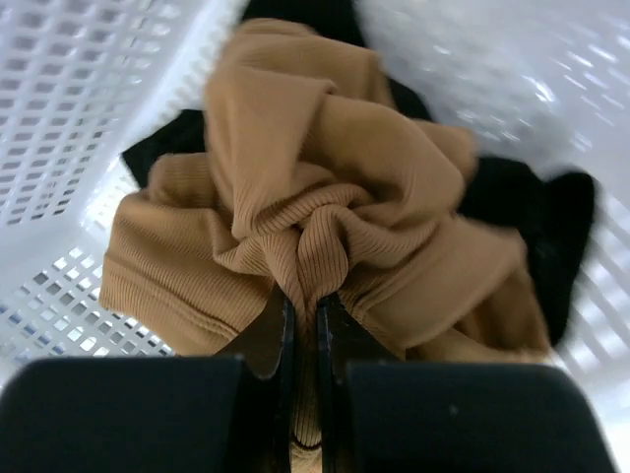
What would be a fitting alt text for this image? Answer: A robot-style gripper pinches tan fabric above black material in a white plastic basket.
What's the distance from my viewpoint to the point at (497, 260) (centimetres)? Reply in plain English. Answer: Approximately 13.8 cm.
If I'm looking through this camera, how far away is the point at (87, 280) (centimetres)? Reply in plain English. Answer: Estimated at 26.9 cm.
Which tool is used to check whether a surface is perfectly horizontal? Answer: A spirit level
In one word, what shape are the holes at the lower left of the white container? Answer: Rectangular
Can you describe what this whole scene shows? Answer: A dark two-fingered gripper is pinching a bunched-up piece of tan, ribbed fabric. Beneath it lies some black material, and around it are the perforated walls of a white plastic basket. The right side of the view is rather blurry.
